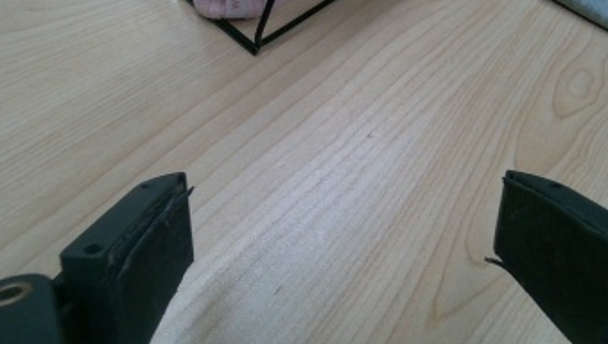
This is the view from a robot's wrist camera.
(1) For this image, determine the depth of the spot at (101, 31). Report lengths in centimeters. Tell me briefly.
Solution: In camera coordinates, the spot at (101, 31) has a depth of 19.1 cm.
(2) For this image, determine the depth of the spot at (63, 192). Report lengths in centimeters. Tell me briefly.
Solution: In camera coordinates, the spot at (63, 192) has a depth of 15.0 cm.
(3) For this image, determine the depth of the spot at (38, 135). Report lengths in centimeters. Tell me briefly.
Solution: In camera coordinates, the spot at (38, 135) has a depth of 16.1 cm.
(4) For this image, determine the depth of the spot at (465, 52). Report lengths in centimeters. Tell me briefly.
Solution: In camera coordinates, the spot at (465, 52) has a depth of 21.2 cm.
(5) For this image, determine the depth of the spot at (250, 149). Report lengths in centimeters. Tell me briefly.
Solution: In camera coordinates, the spot at (250, 149) has a depth of 16.9 cm.
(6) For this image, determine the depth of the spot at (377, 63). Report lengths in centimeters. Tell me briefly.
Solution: In camera coordinates, the spot at (377, 63) has a depth of 20.1 cm.
